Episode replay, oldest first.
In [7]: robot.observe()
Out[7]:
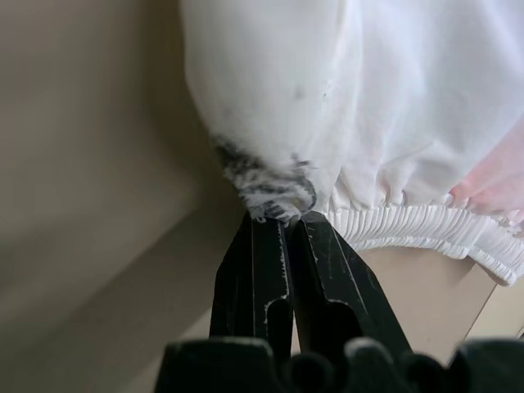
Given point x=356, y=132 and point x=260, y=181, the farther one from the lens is point x=356, y=132.
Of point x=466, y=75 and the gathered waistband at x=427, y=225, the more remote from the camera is the gathered waistband at x=427, y=225.
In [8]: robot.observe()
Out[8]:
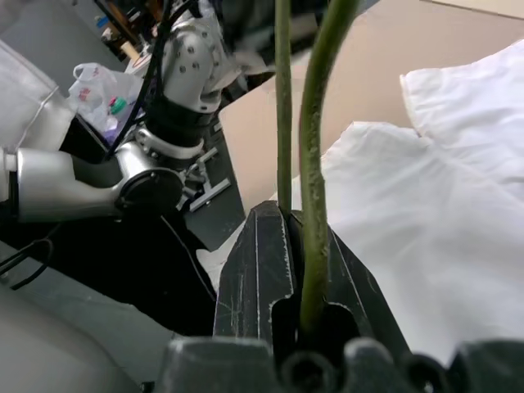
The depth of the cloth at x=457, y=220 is 249mm.
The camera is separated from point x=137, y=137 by 315mm.
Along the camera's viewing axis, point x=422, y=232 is 259mm out.
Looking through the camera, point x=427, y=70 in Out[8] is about 387mm away.
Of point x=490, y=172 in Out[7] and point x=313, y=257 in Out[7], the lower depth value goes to point x=313, y=257 in Out[7].
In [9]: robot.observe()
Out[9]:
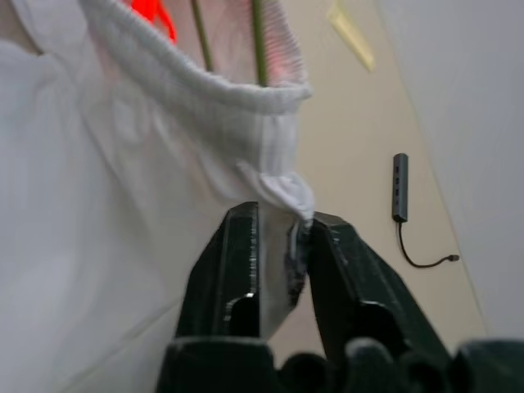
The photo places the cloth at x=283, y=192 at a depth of 83mm.
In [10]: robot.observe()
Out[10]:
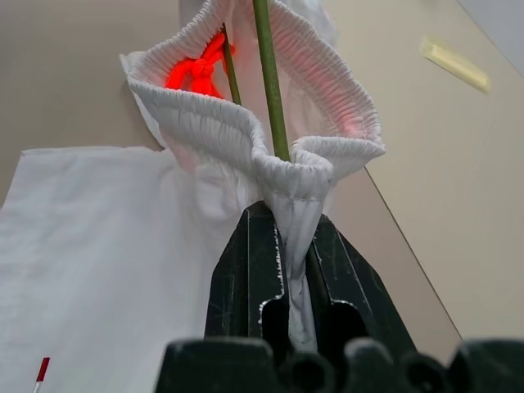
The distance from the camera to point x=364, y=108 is 122mm.
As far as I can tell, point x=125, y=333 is 205mm from the camera.
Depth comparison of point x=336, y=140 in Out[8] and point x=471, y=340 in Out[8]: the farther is point x=336, y=140 in Out[8].
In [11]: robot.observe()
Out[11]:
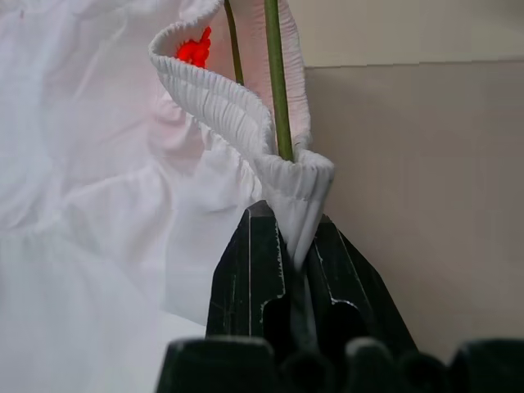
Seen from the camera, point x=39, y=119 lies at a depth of 277mm.
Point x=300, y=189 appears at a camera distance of 64mm.
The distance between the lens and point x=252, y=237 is 66mm.
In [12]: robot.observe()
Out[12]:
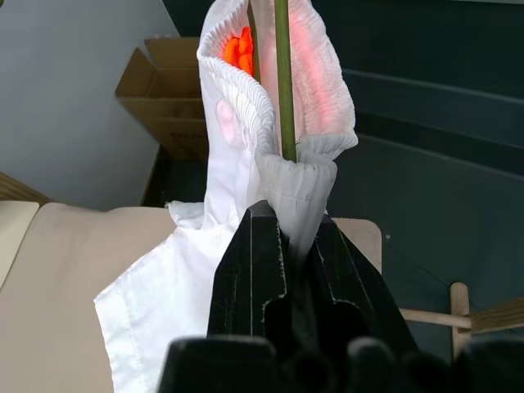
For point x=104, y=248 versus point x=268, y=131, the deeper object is point x=104, y=248.
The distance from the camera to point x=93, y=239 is 391mm.
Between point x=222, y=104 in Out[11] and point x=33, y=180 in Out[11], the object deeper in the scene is point x=33, y=180 in Out[11].
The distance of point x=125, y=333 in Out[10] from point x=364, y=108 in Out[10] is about 192mm.
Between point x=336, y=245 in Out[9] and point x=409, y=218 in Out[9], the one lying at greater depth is point x=409, y=218 in Out[9].
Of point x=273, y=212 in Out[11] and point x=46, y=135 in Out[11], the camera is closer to point x=273, y=212 in Out[11].
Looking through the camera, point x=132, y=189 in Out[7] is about 78mm away.
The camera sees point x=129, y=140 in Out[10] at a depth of 271mm.
